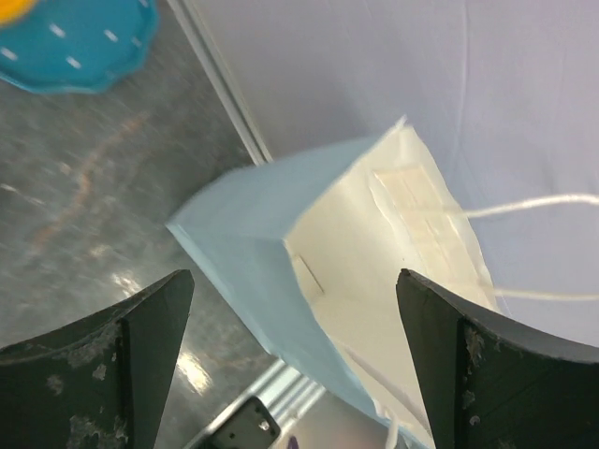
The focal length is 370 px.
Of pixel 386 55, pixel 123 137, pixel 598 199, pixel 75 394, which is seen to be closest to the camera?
pixel 75 394

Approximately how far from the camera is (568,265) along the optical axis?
0.283m

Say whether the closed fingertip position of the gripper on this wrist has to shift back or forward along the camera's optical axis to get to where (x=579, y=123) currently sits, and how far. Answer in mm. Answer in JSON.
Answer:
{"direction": "forward", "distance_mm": 77}

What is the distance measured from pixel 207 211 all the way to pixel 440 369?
0.265 meters

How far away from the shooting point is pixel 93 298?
361 mm

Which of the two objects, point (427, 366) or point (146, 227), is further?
point (146, 227)

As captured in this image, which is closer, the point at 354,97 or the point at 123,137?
the point at 354,97

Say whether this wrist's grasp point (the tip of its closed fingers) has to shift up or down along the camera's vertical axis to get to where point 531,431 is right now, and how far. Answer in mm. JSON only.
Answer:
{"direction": "down", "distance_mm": 17}

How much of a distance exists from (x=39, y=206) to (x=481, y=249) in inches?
16.16

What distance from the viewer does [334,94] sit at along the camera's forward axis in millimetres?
355

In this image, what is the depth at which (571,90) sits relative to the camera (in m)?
0.220

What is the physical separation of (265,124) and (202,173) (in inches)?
3.94

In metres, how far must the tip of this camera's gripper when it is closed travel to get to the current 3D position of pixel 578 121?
0.211

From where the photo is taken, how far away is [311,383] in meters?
0.503

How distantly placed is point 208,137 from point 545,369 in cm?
41.4

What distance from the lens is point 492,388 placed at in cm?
7.7

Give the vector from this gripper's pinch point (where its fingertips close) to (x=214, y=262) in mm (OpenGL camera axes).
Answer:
(-77, -15, -201)

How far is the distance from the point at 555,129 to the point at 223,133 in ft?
1.082

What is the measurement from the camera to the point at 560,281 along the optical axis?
0.295m

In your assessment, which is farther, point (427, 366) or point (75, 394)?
point (427, 366)

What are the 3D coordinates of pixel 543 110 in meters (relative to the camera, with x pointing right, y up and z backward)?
(0.161, 0.075, -0.237)

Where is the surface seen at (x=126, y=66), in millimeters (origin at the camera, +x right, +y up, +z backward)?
(-171, 158, -362)

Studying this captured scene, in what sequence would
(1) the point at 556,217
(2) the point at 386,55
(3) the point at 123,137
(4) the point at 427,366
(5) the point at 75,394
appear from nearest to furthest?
(5) the point at 75,394 < (4) the point at 427,366 < (1) the point at 556,217 < (2) the point at 386,55 < (3) the point at 123,137

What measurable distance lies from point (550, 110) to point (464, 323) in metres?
0.213

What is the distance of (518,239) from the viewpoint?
0.301 metres

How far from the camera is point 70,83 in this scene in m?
0.340

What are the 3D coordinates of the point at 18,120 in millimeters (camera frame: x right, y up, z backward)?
(-254, 96, -329)
